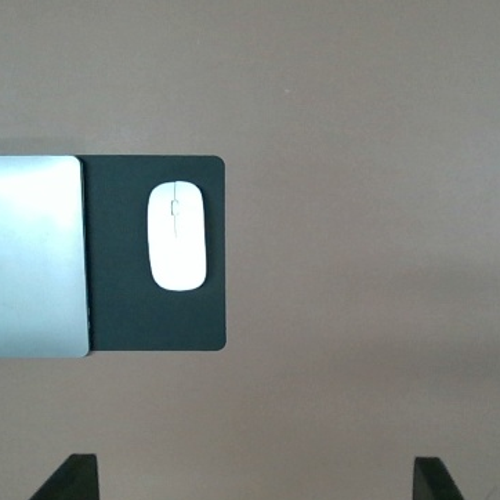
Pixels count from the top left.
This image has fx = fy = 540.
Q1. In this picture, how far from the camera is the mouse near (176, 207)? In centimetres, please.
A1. 55.3cm

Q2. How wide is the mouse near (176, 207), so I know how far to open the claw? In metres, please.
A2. 0.057m

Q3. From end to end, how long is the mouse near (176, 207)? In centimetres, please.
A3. 11.4cm

